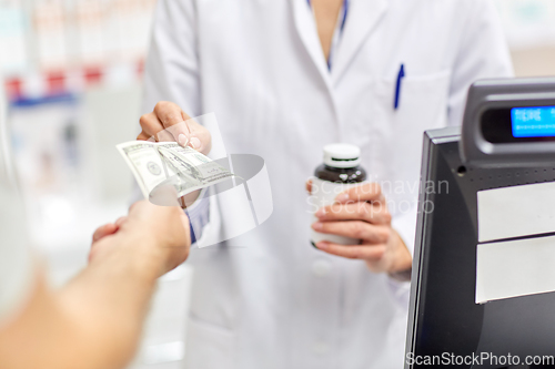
Query: How long is the white bottle cap?
Options: 4.5cm | 3.2cm
Result: 4.5cm
Query: How far should the jaws open to grab the us dollar bill at (170, 166)?
Options: 3.3cm | 11.8cm | 22.5cm | 6.2cm
Result: 6.2cm
Query: The white bottle cap at (342, 155) and the blue pen at (399, 85): distance?
Options: 10.3cm | 16.1cm | 6.6cm | 25.1cm
Result: 25.1cm
Query: 10cm: is the medicine bottle wider than that?
Options: No | Yes
Result: No
